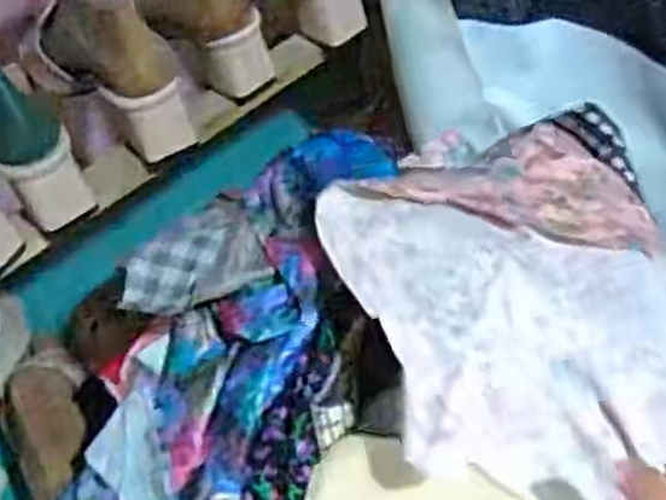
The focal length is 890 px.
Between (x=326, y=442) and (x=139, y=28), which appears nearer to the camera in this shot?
(x=326, y=442)

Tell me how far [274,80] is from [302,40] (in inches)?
1.97

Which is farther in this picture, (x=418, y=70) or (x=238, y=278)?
(x=418, y=70)

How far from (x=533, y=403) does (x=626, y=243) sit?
0.556ft

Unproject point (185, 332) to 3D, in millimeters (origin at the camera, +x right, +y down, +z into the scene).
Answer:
(-103, 57, 622)

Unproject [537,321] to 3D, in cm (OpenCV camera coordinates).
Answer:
(12.1, 4.3, 52.1)

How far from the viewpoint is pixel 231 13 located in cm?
72.8

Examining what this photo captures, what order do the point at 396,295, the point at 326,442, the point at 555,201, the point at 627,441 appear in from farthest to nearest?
1. the point at 555,201
2. the point at 326,442
3. the point at 396,295
4. the point at 627,441

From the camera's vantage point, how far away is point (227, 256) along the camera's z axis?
0.626 m

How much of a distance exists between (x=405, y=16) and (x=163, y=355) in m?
0.347

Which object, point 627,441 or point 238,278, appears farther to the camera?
point 238,278

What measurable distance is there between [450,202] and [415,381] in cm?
14.3

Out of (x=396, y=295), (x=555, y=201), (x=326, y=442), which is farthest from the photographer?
(x=555, y=201)

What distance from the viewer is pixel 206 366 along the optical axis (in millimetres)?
618

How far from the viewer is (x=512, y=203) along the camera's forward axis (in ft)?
2.071

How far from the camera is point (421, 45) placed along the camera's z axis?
0.758m

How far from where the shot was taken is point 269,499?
599 mm

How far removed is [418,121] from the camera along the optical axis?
81.5 cm

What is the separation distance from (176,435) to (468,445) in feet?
0.701

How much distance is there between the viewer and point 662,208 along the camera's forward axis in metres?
0.915

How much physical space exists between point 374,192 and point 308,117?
30.4 cm

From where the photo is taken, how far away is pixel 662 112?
0.855 meters

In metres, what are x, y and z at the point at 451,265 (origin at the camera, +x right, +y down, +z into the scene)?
(0.074, 0.009, 0.549)
